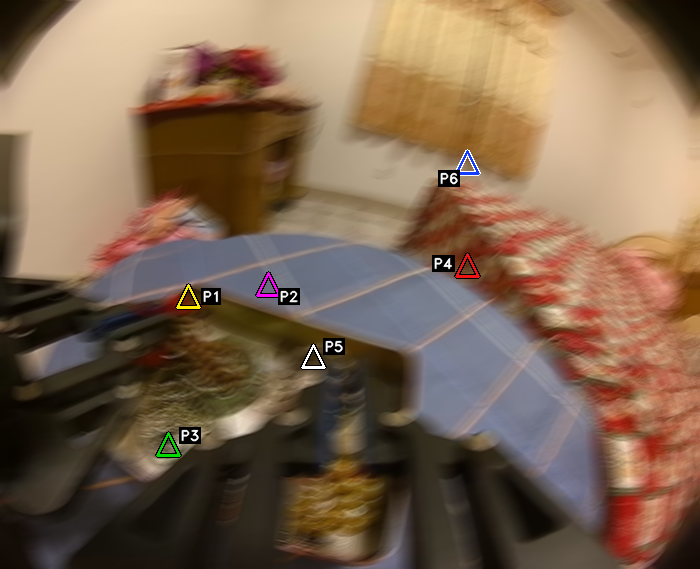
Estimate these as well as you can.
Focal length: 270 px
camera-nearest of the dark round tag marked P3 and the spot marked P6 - The dark round tag marked P3
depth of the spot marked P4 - 75.9 cm
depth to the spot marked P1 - 20.4 cm
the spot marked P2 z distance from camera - 28.6 cm
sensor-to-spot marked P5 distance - 13.9 cm
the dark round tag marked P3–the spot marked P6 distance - 237.4 cm
